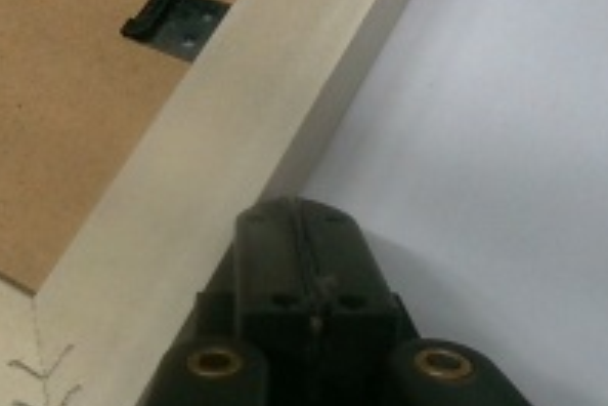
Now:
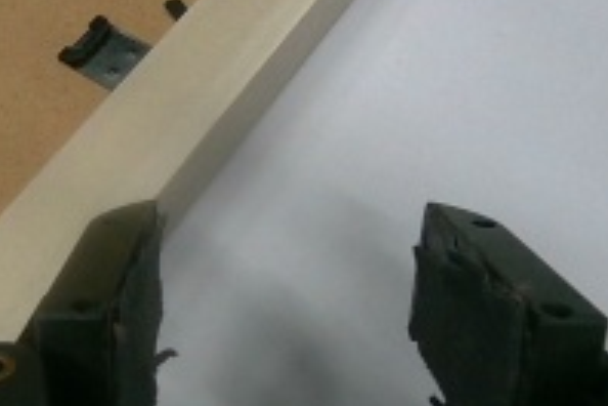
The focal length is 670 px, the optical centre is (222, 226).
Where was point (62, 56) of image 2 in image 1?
[126, 31]
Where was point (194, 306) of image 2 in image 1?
hidden
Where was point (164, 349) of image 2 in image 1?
hidden
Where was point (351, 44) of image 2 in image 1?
out of view
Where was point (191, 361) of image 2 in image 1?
hidden
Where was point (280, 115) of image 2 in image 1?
[389, 69]
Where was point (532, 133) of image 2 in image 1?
out of view
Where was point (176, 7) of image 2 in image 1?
out of view
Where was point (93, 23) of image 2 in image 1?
out of view
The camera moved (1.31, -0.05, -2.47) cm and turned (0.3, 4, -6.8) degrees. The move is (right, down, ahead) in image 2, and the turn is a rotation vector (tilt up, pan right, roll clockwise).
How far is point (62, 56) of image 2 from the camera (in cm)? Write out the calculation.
Match in image 1: (126, 31)
Lens distortion: small
Corrected for the turn = (126, 31) rotated by (-0.3, -4, 6.8) degrees = (102, 20)
Disparity in x = 102 - 62 = 40 px
Pixels from centre = 102 - 222 = -120 px
Depth = (focal length × move right - pixels from centre × move ahead) / disparity = (670 × 1.31 - (-120) × (-2.47)) / 40 = (877.7 - 296.4) / 40 = 581.3 / 40 = 14.5 cm
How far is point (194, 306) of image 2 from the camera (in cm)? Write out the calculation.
Match in image 1: hidden, so can't triangulate
Depth by eye ≈ 13.8 cm
